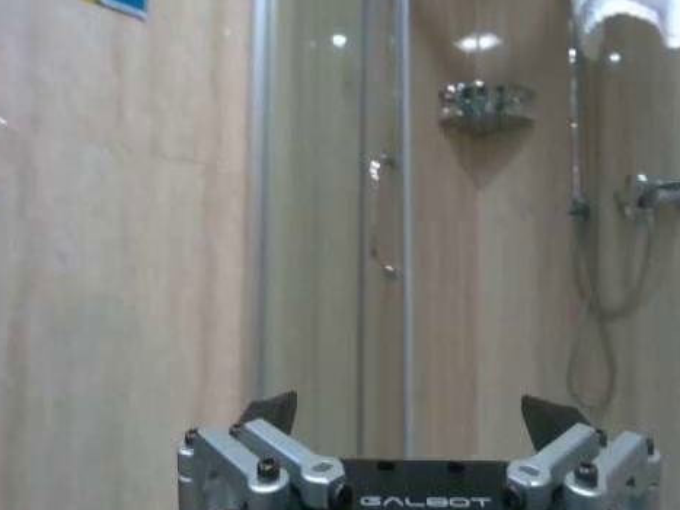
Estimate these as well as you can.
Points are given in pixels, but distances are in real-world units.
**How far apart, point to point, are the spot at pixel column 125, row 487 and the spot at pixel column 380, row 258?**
approx. 59.3 cm

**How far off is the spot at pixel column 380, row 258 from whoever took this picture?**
approx. 78.7 cm

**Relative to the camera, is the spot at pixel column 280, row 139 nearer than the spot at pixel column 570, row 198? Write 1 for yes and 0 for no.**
1

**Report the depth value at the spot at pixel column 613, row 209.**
approx. 121.8 cm

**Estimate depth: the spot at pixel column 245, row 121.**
approx. 110.4 cm

